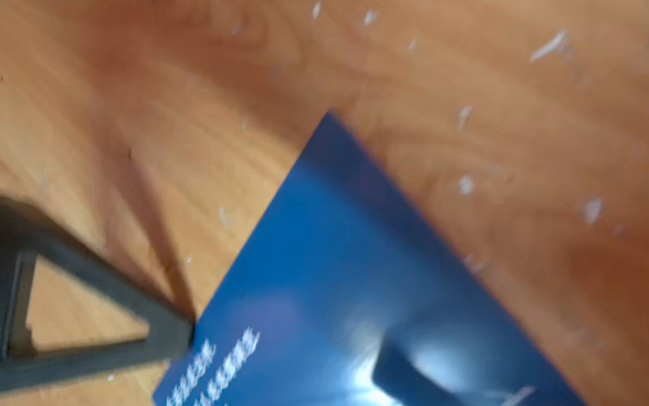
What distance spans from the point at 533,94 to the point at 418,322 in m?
0.059

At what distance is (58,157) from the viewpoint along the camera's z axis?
0.784ft

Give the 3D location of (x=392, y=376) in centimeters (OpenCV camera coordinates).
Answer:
(1.9, 4.5, 11.2)

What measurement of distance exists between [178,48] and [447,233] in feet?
0.411

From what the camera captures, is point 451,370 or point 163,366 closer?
point 451,370

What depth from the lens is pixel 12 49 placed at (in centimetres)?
27.0

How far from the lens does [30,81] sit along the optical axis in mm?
255

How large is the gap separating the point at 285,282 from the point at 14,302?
105 mm

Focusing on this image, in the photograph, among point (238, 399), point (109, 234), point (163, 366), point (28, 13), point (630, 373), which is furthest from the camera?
point (28, 13)

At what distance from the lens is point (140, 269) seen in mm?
192

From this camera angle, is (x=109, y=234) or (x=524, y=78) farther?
(x=109, y=234)

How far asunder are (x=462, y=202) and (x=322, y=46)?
61mm

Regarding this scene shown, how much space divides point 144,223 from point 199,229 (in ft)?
0.122

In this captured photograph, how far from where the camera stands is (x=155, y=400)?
18.8cm

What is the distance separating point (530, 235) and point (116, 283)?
0.482 feet

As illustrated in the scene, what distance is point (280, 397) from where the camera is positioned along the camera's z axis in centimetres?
13.9

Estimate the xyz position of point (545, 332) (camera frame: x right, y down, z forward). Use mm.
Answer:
(50, 27, 88)

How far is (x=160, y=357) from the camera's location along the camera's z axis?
16.7 cm

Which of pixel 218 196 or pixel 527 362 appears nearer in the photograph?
pixel 527 362

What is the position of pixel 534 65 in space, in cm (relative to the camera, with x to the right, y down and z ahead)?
(4.7, -2.9, 9.0)

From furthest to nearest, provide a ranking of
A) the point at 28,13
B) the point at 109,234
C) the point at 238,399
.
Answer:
the point at 28,13 → the point at 109,234 → the point at 238,399

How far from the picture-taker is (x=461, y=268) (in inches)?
3.93

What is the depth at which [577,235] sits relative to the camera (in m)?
0.084
